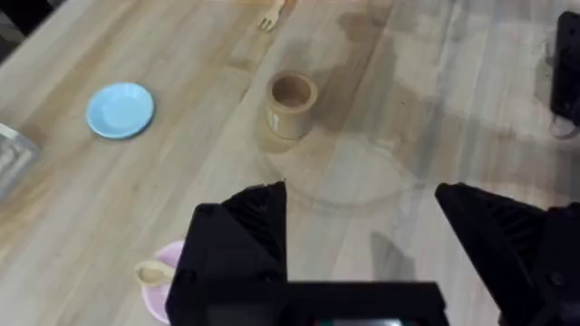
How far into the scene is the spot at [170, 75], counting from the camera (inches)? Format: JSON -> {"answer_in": 17.4}
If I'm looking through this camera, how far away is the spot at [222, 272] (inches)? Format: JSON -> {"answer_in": 4.3}
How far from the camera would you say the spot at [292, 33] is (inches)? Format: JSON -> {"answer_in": 18.9}
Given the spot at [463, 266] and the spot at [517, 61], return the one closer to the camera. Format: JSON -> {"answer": "spot at [463, 266]"}
